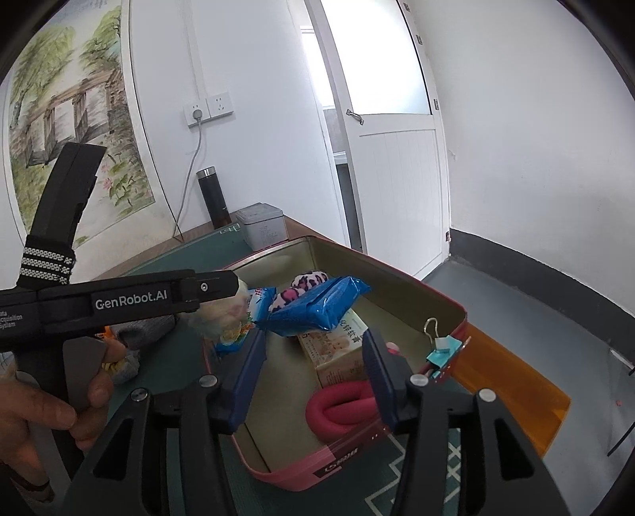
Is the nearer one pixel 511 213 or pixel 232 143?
pixel 232 143

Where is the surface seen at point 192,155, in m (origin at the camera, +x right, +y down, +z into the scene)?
(-0.428, -0.410, 0.722)

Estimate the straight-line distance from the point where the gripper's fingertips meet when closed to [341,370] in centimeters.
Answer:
5.3

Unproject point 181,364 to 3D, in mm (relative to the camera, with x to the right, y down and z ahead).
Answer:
(-155, 111, 243)

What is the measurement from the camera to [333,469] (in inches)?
4.64

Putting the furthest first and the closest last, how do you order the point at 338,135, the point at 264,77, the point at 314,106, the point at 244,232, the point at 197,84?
the point at 338,135 → the point at 314,106 → the point at 264,77 → the point at 197,84 → the point at 244,232

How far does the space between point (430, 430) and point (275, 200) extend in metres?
0.948

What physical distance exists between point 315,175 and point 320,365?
0.922 m

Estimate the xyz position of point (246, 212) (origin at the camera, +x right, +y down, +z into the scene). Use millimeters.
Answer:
(-134, -118, 473)

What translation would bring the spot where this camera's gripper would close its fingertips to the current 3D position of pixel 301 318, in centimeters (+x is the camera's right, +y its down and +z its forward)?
(-0.8, -0.4, 3.2)

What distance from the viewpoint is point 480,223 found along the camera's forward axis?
1249mm

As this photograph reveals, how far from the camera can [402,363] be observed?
88mm

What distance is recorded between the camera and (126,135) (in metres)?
0.572

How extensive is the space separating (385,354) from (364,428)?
0.050 m

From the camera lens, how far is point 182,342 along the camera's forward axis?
0.913 feet

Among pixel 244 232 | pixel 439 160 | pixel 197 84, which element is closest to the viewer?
pixel 244 232

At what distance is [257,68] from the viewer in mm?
672

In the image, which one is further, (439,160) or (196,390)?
(439,160)

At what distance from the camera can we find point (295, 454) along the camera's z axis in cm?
13.9

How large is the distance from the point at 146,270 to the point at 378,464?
672 mm

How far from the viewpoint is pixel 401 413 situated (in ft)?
0.216

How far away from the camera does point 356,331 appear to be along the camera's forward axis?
177 millimetres

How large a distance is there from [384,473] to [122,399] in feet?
0.958

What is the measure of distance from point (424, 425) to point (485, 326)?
4.352 feet

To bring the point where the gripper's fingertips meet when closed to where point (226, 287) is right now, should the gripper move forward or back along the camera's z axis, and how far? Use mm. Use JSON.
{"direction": "forward", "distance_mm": 31}

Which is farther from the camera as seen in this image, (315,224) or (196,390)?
(315,224)

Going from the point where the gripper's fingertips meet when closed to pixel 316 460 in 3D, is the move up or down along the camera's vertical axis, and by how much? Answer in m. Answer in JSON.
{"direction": "down", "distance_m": 0.061}
